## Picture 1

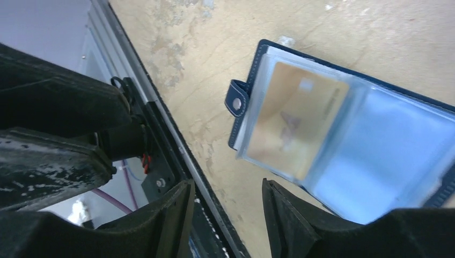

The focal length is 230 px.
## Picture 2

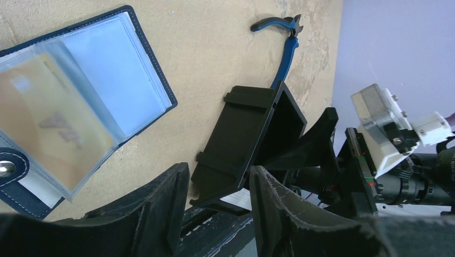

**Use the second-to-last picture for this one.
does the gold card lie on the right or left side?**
Right

